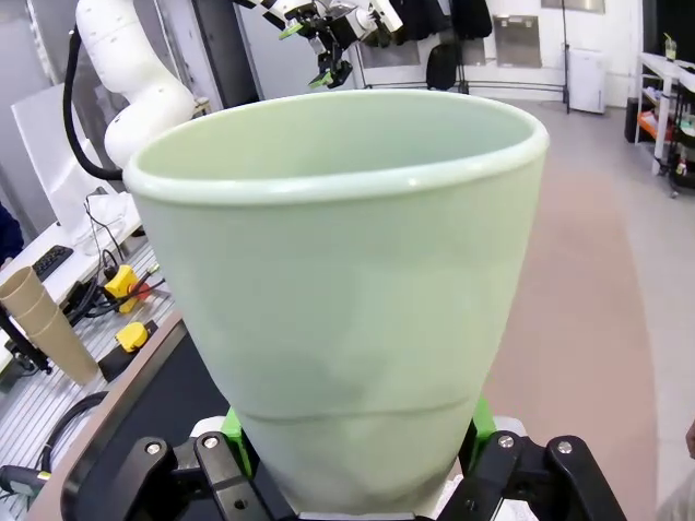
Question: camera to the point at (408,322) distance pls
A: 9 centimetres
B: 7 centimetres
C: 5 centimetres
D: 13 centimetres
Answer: B

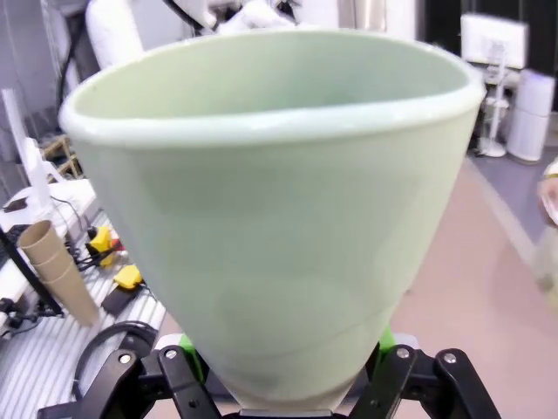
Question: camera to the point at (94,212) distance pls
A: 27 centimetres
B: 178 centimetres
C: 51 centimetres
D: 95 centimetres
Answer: D

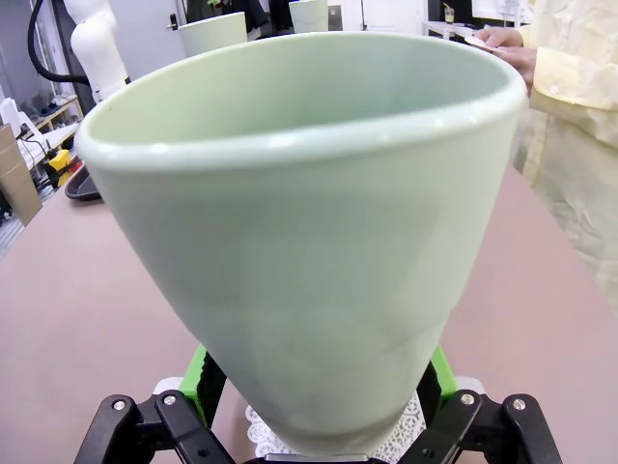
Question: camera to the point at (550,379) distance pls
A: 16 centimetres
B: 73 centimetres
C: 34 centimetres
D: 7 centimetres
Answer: A

